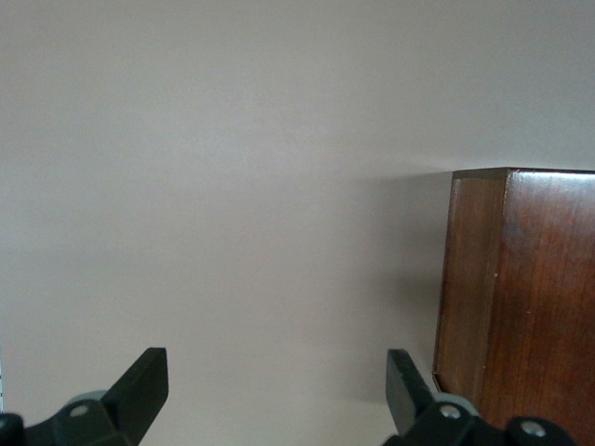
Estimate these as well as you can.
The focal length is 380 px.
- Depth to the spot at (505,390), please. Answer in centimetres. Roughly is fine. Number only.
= 41
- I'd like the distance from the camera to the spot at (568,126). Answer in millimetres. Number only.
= 558
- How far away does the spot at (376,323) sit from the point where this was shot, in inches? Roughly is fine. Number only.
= 25
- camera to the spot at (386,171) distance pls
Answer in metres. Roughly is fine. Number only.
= 0.60
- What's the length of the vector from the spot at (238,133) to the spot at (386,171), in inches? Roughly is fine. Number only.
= 10
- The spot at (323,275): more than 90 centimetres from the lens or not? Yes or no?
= no
